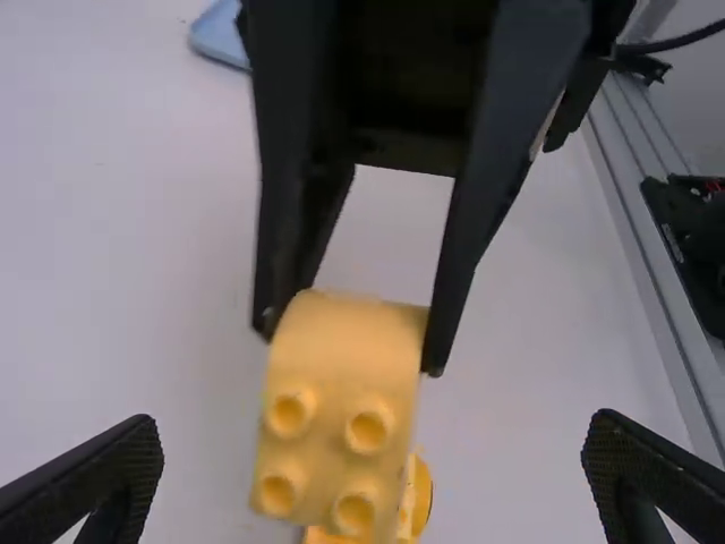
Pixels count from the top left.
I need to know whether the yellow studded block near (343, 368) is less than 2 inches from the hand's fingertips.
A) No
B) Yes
B

